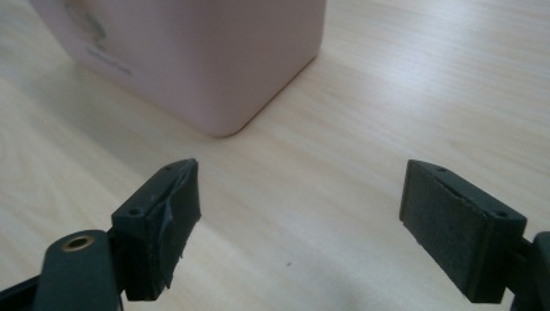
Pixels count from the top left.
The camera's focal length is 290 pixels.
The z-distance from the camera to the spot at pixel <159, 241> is 6.8 cm.
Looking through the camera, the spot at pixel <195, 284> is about 14.8 cm away.
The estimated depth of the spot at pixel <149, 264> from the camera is 6.6 cm.
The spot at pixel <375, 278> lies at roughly 14.5 cm from the camera.
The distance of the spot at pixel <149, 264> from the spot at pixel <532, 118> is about 26.3 cm.
